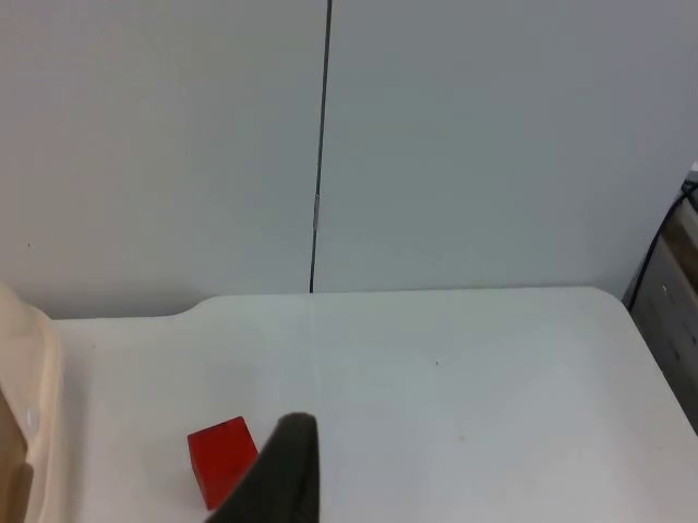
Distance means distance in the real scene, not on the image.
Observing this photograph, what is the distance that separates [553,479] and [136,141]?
19.11 inches

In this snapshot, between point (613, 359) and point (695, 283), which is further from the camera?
point (695, 283)

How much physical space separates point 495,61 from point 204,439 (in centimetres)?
40.8

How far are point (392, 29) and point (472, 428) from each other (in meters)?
0.373

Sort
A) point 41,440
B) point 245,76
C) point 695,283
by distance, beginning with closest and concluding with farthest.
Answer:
point 41,440, point 245,76, point 695,283

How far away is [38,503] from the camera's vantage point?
1.395 feet

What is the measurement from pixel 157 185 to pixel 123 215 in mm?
51

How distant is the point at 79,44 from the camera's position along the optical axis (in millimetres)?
527

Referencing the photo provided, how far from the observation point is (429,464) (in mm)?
613

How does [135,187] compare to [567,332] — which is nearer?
[135,187]

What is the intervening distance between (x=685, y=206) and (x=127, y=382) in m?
0.791

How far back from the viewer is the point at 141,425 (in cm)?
61.8

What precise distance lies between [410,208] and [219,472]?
1.059 ft

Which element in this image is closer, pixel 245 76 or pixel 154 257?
pixel 245 76

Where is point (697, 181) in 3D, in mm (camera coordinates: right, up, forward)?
(503, 143, 967)

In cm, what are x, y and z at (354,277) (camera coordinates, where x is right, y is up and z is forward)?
(0.8, 0.4, 75.5)

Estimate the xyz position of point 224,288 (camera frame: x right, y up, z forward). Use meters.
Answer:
(-0.139, -0.009, 0.744)

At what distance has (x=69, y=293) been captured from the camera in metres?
0.721

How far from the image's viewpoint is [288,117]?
594mm

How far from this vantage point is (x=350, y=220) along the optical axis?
2.271 feet

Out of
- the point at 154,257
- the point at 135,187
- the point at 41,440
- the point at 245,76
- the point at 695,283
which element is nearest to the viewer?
the point at 41,440

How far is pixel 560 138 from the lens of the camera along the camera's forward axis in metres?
0.648

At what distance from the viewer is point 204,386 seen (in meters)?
0.656
